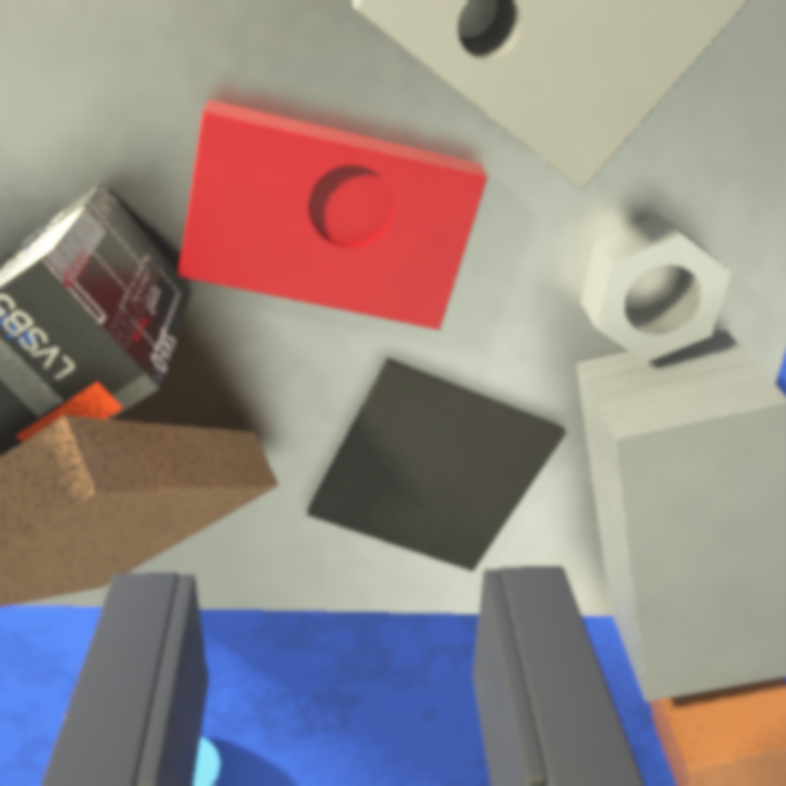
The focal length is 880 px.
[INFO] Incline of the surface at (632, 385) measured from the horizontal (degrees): 90 deg
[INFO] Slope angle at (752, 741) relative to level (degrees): 89 deg
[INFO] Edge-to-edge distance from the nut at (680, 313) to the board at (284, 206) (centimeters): 4.4 cm
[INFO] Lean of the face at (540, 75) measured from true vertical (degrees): 90 deg
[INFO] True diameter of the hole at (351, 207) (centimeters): 2.6 cm
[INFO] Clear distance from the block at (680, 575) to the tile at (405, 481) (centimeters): 0.8 cm
